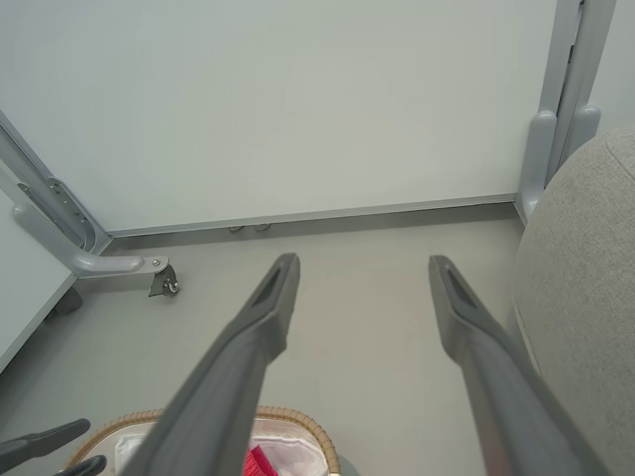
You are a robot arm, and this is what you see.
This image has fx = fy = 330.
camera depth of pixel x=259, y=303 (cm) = 9
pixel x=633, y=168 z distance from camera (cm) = 21
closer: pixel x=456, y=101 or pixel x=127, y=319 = pixel x=456, y=101
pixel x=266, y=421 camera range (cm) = 34
